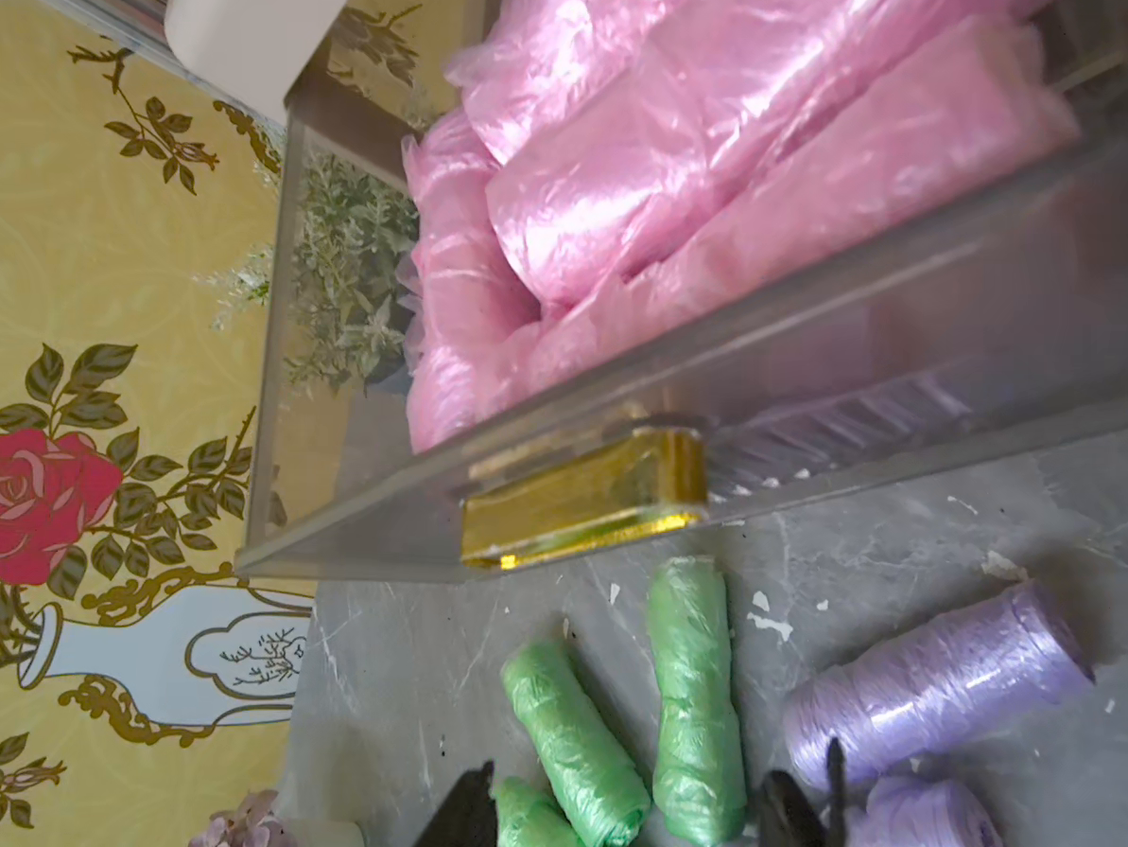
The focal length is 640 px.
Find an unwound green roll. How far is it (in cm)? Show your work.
Location: (586, 763)
Edge pixels: (543, 767), (607, 729)
Size in pixels = sqrt((607 - 543)**2 + (767 - 729)**2) = 74 px
Physical size ~ 3.6 cm
Depth = focal length * physical size / size in pixels = 640 * 3.6 / 74 = 31.1 cm
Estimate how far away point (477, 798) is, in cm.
8.8
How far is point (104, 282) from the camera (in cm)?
58.9
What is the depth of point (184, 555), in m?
0.63
